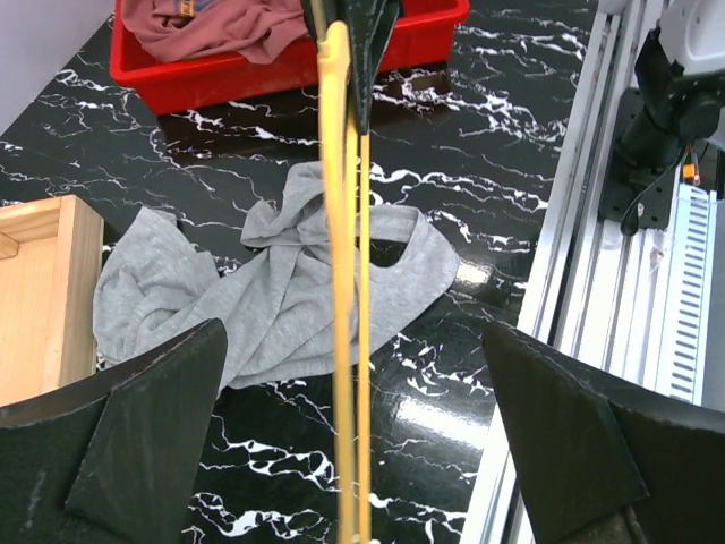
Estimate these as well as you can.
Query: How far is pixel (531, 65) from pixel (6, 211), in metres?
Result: 0.657 metres
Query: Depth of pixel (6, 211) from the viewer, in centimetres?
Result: 46.8 centimetres
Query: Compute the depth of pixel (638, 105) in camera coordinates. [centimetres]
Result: 53.7 centimetres
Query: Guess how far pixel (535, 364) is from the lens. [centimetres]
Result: 10.8 centimetres
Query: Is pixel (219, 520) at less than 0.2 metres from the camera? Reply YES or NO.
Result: NO
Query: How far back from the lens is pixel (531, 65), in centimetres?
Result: 58.9 centimetres
